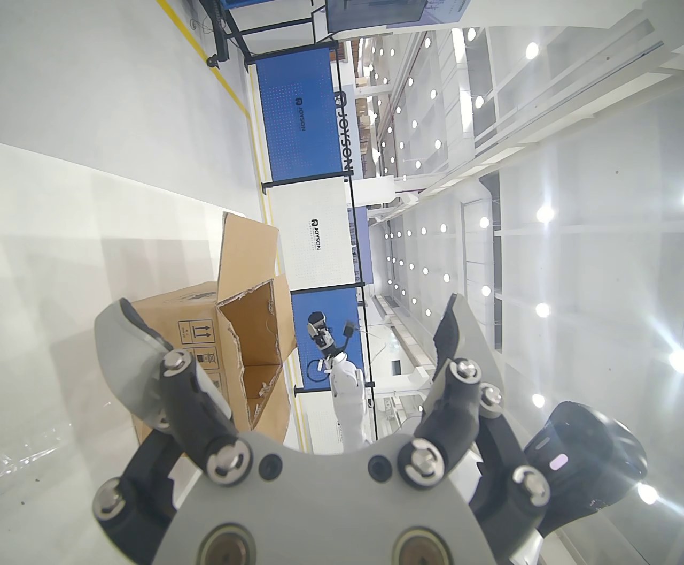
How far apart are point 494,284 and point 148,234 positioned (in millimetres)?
5315

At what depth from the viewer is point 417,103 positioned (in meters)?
5.544

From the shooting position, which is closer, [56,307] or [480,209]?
[56,307]

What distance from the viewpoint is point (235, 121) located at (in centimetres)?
253.9

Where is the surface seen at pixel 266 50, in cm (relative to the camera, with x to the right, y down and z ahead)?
(-71.2, -278.9, 287.1)

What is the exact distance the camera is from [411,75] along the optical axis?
216.76 inches

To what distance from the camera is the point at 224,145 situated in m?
2.233

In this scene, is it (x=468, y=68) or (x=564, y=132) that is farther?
(x=468, y=68)

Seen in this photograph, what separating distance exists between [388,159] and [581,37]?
4571mm

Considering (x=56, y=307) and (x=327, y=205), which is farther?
(x=327, y=205)

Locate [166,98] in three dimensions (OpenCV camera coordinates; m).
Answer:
(-0.959, -1.130, 1.458)

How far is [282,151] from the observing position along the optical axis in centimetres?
308.7

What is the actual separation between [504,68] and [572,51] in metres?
1.077

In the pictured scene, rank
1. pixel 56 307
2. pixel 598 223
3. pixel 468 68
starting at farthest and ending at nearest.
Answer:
1. pixel 468 68
2. pixel 598 223
3. pixel 56 307

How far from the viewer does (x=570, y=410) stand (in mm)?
490

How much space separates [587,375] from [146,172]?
4861 millimetres

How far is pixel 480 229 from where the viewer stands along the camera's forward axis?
469.4 cm

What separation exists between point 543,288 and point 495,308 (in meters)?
1.139

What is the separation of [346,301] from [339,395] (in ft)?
8.435

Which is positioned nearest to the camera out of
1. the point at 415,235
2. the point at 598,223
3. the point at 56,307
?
the point at 56,307

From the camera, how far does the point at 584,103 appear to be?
2.362 metres

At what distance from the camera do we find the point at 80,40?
34.60 inches

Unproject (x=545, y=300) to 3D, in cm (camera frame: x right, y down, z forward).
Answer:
(312.8, 18.7, 353.0)
